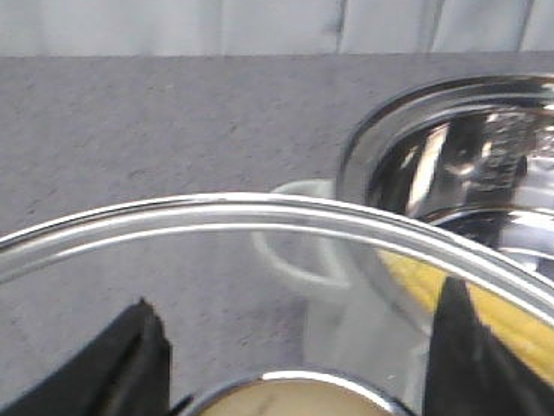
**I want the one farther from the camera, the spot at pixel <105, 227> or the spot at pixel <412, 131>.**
spot at pixel <412, 131>

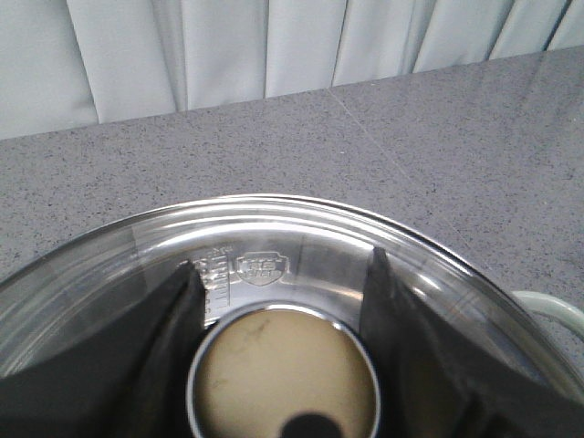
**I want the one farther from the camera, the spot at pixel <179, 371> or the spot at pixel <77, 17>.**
spot at pixel <77, 17>

